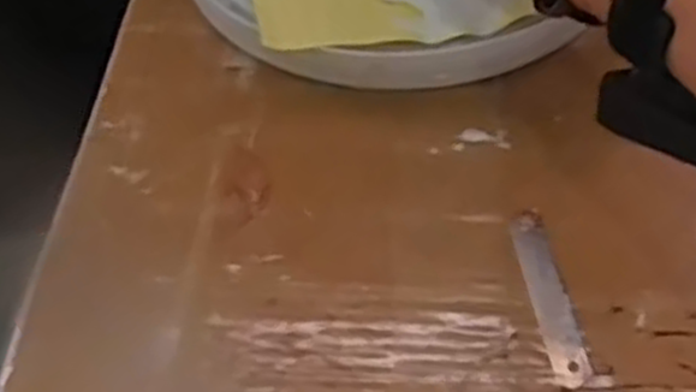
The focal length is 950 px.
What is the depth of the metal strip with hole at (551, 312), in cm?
45.5
